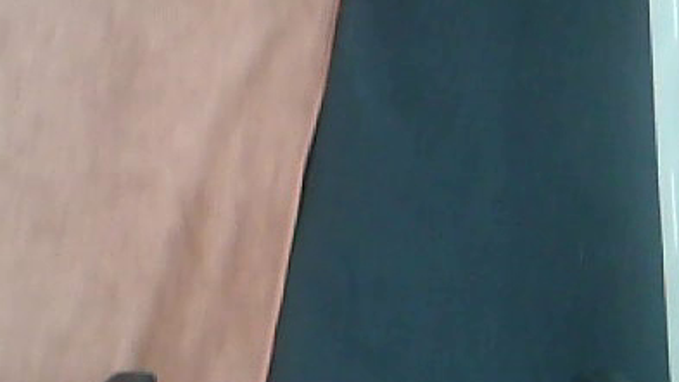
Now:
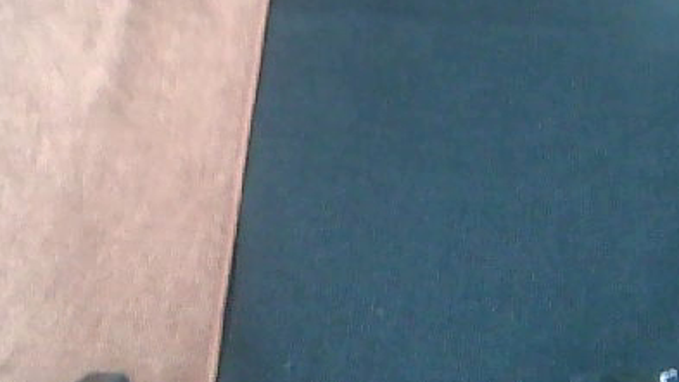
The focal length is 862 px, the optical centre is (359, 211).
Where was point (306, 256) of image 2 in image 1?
out of view
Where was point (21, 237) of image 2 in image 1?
out of view
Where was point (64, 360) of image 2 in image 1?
out of view
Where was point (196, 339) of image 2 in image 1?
out of view
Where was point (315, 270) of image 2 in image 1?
out of view
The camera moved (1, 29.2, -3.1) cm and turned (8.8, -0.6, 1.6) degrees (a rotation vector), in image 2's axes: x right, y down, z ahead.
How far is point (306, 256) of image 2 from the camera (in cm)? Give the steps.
Same point in image 1: out of view, so can't triangulate
Depth ≈ 41.6 cm
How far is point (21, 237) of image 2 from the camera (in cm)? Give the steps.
Same point in image 1: out of view, so can't triangulate
Depth ≈ 43.3 cm
